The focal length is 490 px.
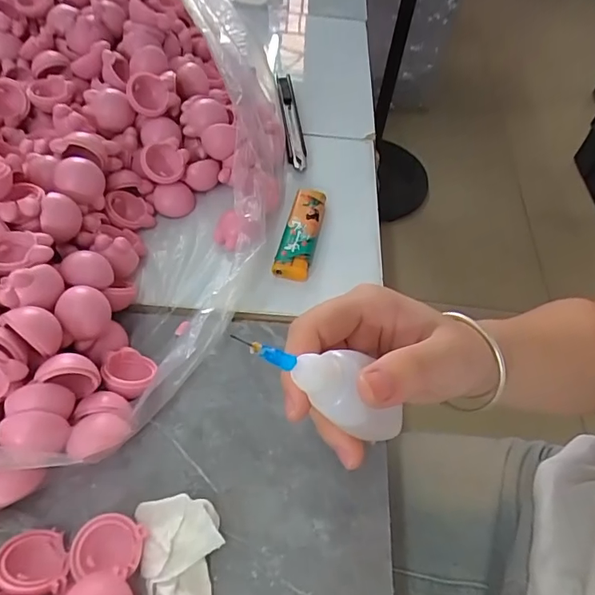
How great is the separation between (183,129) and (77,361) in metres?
0.19

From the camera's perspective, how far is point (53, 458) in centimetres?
21.5

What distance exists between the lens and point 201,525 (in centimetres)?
22.5

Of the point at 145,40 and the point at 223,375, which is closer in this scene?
the point at 223,375

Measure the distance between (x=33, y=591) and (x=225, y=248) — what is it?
212 millimetres

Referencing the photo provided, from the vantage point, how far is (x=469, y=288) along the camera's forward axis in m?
2.19

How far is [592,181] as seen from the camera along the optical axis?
154.5 centimetres

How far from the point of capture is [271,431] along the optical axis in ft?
0.87

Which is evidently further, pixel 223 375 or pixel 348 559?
pixel 223 375

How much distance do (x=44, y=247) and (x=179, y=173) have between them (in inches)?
4.46

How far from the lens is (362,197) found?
1.244 ft

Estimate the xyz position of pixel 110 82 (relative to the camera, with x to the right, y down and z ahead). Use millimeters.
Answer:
(-135, -156, 353)

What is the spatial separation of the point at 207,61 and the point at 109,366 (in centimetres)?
29.4

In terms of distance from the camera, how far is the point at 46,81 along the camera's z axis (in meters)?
0.35

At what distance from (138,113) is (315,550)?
0.30 metres

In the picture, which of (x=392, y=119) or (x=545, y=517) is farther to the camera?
(x=392, y=119)

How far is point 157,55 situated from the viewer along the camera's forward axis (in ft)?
1.18

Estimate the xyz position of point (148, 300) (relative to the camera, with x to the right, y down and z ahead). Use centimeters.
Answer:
(-9.4, 0.2, 30.8)

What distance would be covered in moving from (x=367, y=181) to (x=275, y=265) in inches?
4.98

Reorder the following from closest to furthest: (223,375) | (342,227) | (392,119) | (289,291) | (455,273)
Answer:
1. (223,375)
2. (289,291)
3. (342,227)
4. (392,119)
5. (455,273)

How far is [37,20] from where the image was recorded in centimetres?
38.2

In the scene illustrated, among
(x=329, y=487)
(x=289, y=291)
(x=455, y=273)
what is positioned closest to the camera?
(x=329, y=487)

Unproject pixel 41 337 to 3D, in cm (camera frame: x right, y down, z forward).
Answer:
(-12.1, 1.9, 23.0)
